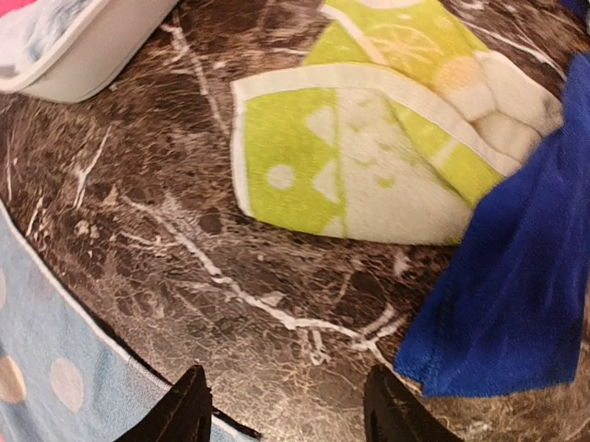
To place the white tub at pixel x=109, y=31 at the towel at pixel x=373, y=142, which direction across the image would it travel, left or right?
(A) right
(B) left
=> A
Where is the towel at pixel x=373, y=142 vertically in the frame compared to the white tub at pixel x=109, y=31, up or down?
(A) down
(B) up
=> A
